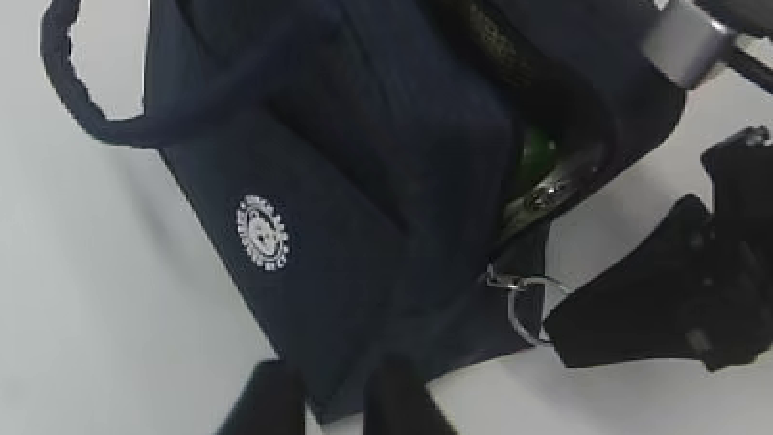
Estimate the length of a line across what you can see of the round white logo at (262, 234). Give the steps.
True span ≈ 3.3 cm
Opposite edges: (248, 197), (277, 270)
Span in the image = √((277 - 248)² + (270 - 197)²) = 79 px
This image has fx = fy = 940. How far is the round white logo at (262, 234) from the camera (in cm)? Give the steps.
Depth = focal length × true span / span in the image = 940 × 3.3 / 79 = 39.3 cm
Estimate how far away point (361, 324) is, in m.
0.366
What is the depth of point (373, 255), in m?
0.342
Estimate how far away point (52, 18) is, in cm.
36.0
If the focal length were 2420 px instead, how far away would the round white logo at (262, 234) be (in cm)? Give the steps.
Depth = focal length × true span / span in the image = 2420 × 3.3 / 79 = 101.1 cm
